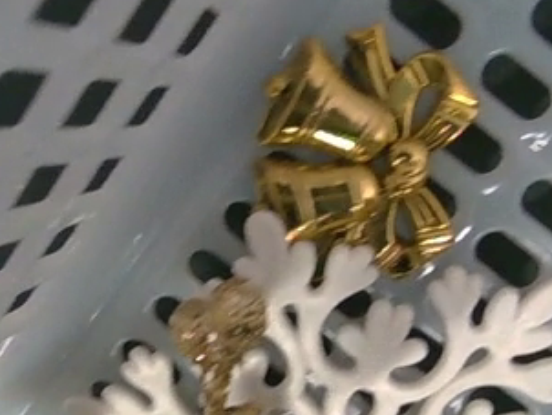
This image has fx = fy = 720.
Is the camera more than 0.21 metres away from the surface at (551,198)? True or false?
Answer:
False.
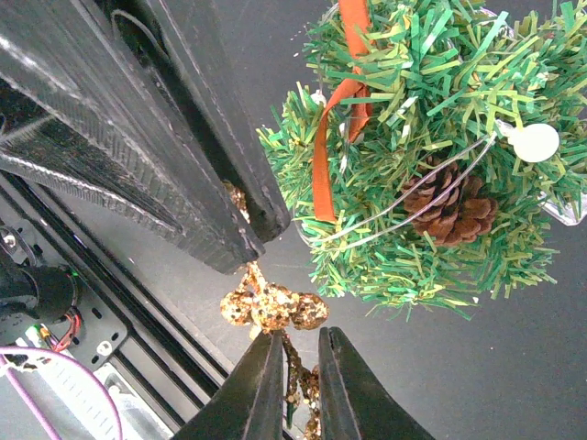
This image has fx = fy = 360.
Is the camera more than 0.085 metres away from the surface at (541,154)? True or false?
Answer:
True.
